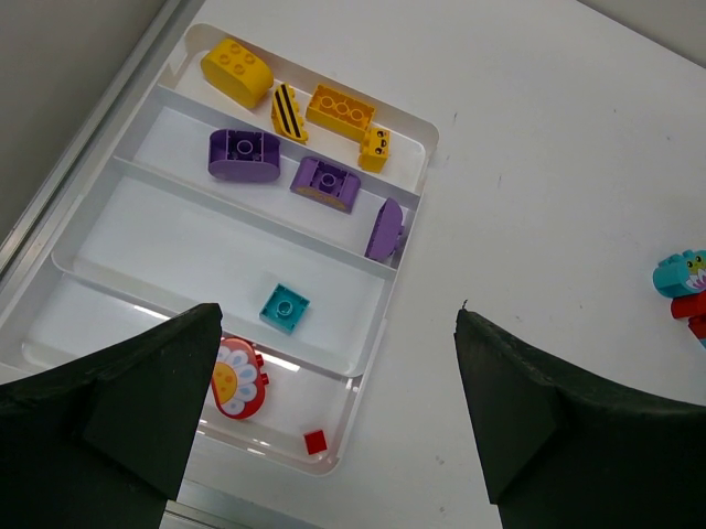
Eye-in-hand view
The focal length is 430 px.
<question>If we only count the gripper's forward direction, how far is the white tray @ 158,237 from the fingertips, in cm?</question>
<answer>about 17.9 cm</answer>
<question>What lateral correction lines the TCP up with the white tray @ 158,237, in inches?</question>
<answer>left by 6.6 in</answer>
